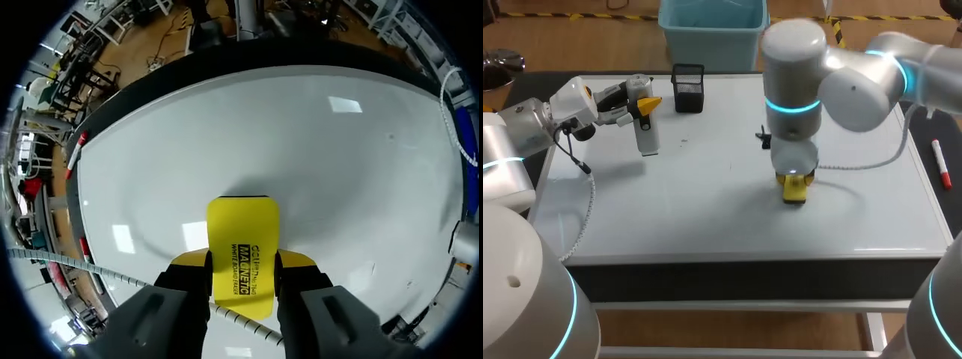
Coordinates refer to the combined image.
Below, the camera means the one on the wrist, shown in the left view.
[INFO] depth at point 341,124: 12.5 cm.
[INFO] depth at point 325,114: 12.7 cm.
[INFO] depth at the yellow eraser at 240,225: 9.4 cm.
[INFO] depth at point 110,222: 16.2 cm.
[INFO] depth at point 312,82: 12.8 cm.
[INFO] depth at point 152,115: 15.1 cm.
